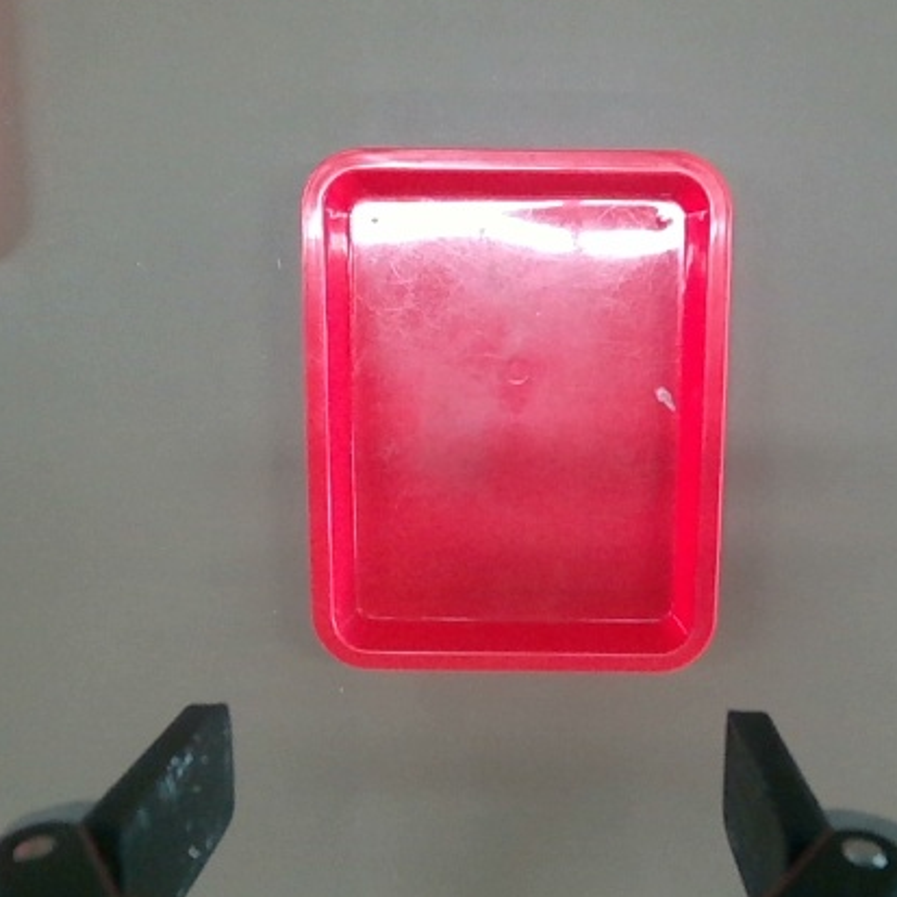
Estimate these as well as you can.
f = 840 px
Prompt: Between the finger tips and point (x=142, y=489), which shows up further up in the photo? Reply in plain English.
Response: In the photo, point (x=142, y=489) appears further up.

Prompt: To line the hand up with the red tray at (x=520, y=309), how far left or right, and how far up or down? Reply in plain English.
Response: Needs 0.0 cm to the right and 8.8 cm up to point at the red tray at (x=520, y=309).

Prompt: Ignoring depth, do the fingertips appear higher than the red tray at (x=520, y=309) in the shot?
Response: No.

